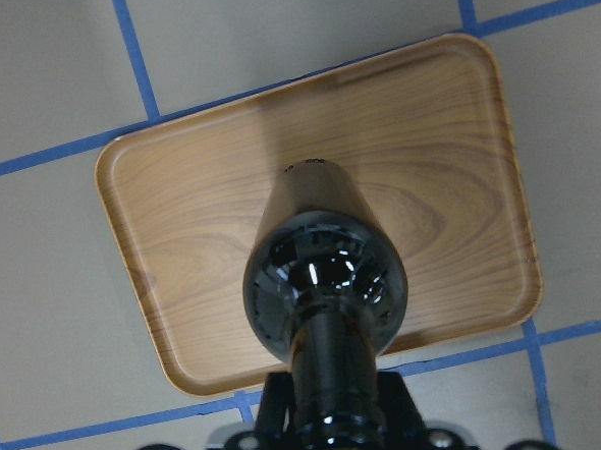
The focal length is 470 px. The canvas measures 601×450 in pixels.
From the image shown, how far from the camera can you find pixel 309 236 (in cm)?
19.4

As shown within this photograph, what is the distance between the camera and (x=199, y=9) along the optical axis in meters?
0.348

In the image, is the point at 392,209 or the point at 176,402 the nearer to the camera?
the point at 392,209

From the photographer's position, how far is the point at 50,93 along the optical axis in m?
0.367

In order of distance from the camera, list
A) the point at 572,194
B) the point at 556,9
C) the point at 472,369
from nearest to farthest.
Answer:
the point at 556,9, the point at 572,194, the point at 472,369

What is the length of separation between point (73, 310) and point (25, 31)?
22.6cm

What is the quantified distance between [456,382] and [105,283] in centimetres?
30.3

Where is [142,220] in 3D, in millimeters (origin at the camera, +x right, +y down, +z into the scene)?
(-127, -4, 378)

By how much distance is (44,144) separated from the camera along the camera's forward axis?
14.75 inches

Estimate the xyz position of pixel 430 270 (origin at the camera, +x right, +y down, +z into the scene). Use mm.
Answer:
(102, 36, 370)

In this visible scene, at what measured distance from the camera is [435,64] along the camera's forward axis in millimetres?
341

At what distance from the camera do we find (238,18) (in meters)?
0.348

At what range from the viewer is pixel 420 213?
362 millimetres

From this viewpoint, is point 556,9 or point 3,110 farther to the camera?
point 3,110

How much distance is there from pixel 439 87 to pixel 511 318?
0.186 m

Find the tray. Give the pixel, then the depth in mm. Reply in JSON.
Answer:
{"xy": [192, 220], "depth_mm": 375}

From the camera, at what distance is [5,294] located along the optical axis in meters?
0.401

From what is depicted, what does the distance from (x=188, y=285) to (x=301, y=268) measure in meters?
0.220
